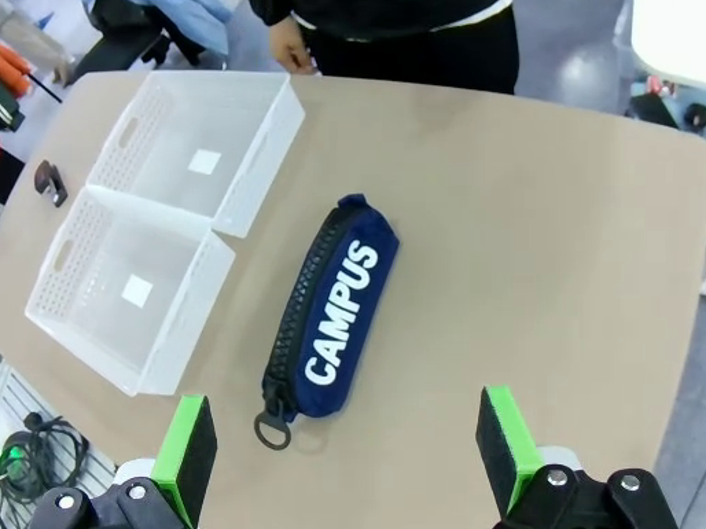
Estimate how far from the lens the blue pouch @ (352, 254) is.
The depth is 50.6 centimetres.

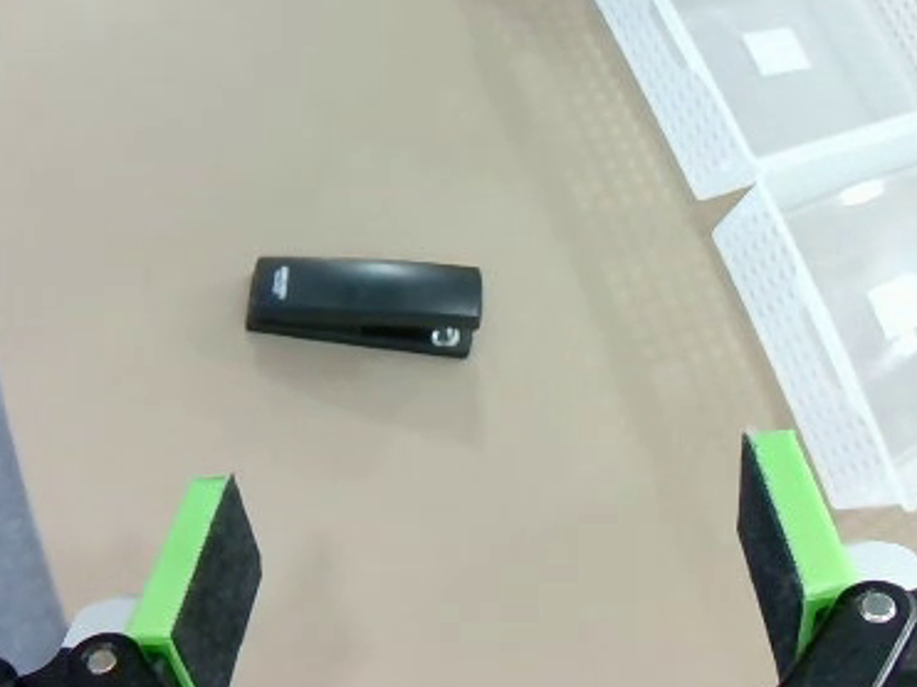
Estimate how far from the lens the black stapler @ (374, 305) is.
The depth is 42.7 centimetres.

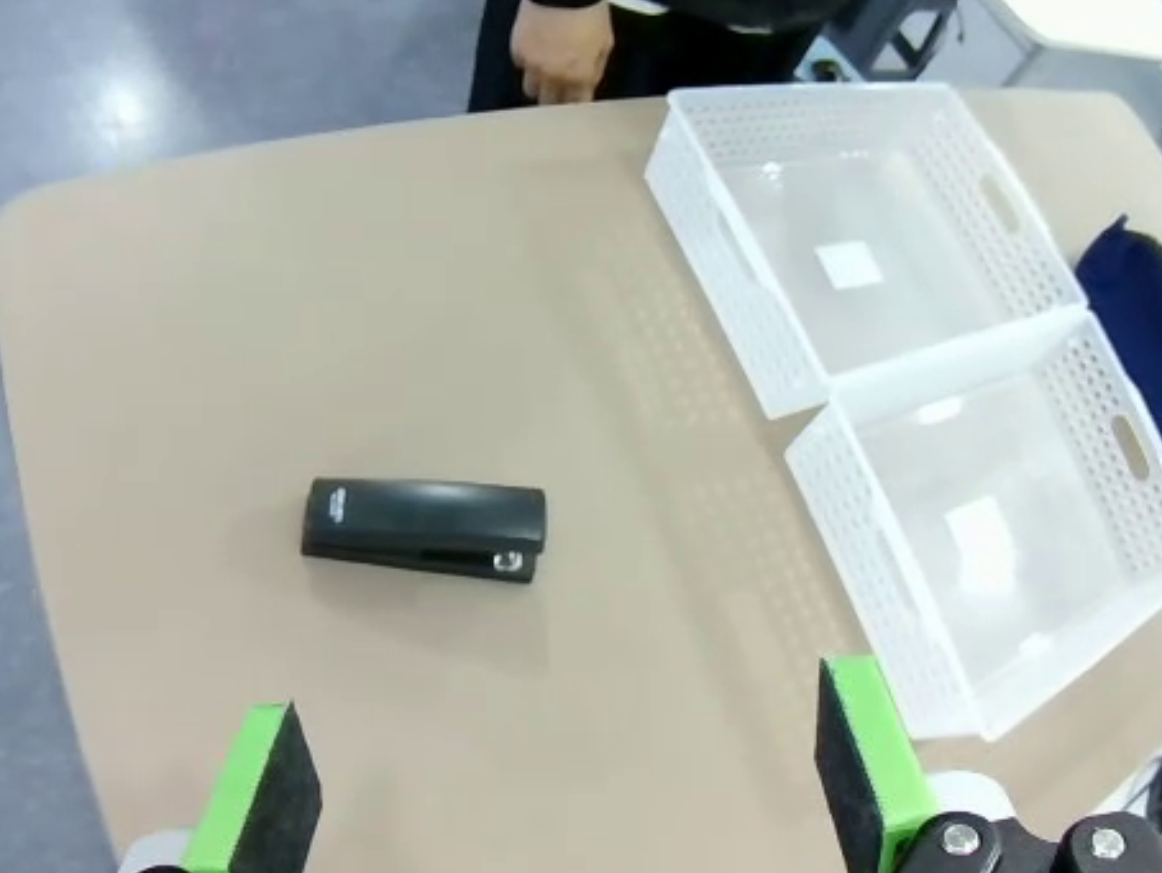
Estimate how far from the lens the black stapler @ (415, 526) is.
The depth is 42.6 centimetres.

